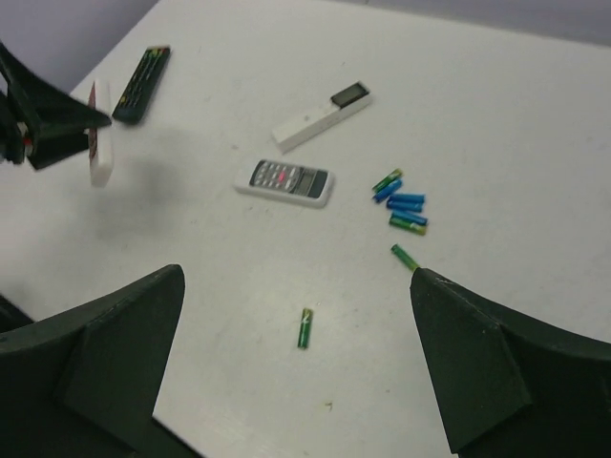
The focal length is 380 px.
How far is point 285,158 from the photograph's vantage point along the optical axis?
53.3cm

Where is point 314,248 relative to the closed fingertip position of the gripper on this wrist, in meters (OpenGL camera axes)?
(0.016, -0.007, -0.314)

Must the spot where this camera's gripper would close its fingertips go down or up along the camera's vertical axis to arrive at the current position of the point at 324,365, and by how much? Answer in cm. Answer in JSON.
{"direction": "down", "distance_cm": 12.8}

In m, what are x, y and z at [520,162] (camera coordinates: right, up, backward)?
(0.270, 0.081, -0.463)

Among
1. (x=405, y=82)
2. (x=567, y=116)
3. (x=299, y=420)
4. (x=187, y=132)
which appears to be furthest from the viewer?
(x=187, y=132)

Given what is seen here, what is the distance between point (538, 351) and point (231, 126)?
1.856ft

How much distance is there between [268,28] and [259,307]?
51.5 cm

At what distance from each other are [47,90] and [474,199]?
494 millimetres

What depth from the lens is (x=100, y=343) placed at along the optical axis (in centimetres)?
8.8

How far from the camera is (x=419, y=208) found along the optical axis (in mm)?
450

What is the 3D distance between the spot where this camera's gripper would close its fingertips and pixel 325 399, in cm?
28.4

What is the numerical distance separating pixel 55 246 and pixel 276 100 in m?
0.393

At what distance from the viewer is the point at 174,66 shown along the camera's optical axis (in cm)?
67.9

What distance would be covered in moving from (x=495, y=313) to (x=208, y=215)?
458 millimetres

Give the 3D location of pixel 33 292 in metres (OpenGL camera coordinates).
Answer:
(-0.371, -0.089, -0.512)

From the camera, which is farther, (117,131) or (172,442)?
(117,131)

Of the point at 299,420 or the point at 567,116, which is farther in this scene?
the point at 567,116

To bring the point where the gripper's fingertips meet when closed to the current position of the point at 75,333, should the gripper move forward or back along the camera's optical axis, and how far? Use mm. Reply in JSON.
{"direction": "back", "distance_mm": 69}

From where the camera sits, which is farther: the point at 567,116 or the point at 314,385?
the point at 567,116

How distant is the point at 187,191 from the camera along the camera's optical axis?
540 millimetres

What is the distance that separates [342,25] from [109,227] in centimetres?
50.3

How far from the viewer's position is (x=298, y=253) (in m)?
0.464

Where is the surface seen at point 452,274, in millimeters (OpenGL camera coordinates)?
(165, -52, -417)

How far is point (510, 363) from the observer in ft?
0.259

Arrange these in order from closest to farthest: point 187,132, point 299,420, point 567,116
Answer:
point 299,420 < point 567,116 < point 187,132

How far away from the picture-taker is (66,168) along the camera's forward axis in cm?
61.0

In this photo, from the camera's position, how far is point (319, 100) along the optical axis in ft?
1.878
